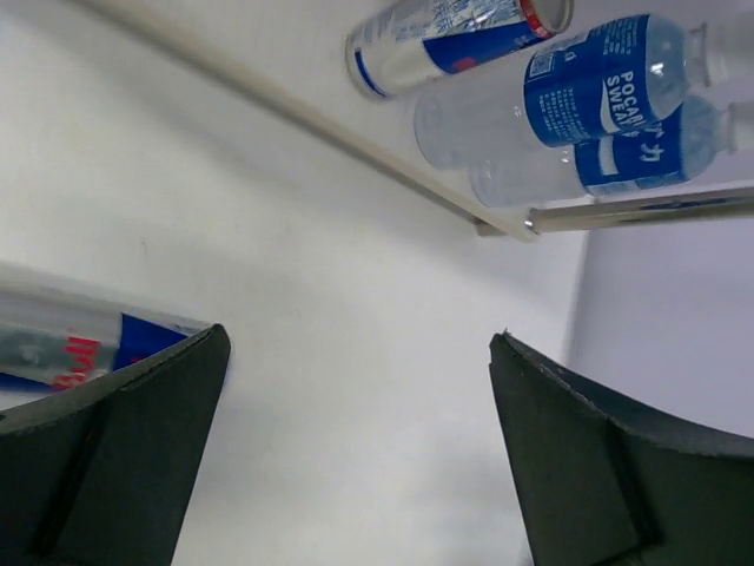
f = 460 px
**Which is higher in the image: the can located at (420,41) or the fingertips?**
the can located at (420,41)

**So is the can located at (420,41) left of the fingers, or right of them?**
right

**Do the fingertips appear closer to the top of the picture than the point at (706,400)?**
yes

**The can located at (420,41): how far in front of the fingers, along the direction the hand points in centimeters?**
20

